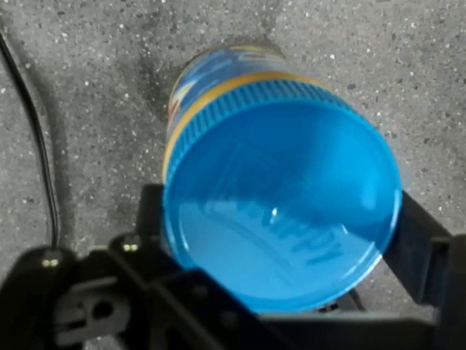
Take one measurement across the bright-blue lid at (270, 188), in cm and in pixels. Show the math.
Physical size ≈ 7.4 cm
Edge pixels: (182, 132), (380, 258)
Size in the image = √((380 - 182)² + (258 - 132)²) = 235 px
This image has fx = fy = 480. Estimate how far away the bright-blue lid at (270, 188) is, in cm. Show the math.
Distance from the camera = focal length × physical size / size in the image = 480 × 7.4 / 235 = 15.1 cm
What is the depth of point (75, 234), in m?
0.29
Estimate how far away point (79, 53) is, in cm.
25.5
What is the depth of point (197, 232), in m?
0.15
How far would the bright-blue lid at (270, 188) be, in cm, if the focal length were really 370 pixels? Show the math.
Distance from the camera = focal length × physical size / size in the image = 370 × 7.4 / 235 = 11.7 cm
